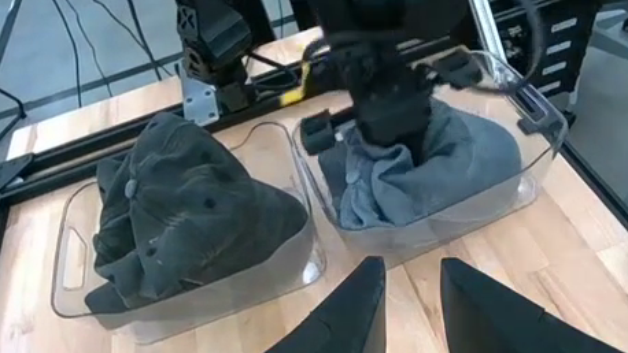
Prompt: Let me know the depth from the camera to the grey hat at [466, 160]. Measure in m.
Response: ~0.399 m.

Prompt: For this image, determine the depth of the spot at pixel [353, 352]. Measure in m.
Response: ~0.061 m.

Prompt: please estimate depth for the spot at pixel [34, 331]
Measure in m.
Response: ~0.538 m.

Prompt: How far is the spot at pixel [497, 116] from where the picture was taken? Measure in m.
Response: ~0.562 m.

